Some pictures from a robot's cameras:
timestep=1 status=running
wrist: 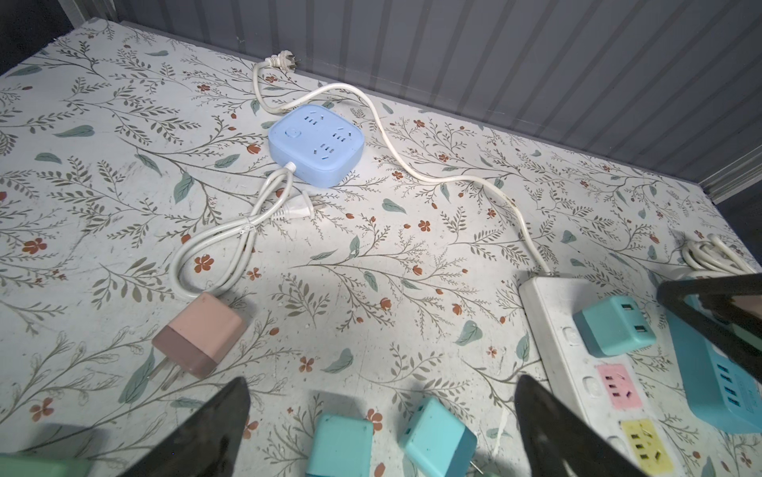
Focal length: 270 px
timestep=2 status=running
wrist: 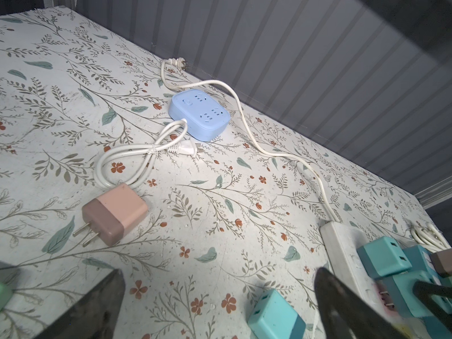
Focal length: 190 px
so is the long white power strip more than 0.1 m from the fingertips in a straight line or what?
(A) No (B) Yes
B
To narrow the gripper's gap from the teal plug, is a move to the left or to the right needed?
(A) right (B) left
A
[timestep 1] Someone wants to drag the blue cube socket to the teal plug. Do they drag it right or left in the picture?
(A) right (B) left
A
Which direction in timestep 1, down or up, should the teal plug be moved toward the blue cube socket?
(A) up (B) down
A
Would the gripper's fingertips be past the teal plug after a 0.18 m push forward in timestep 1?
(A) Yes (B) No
A
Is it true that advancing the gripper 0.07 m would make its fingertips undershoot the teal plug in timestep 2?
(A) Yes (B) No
A
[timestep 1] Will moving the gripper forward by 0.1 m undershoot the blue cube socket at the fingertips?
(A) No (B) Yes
B
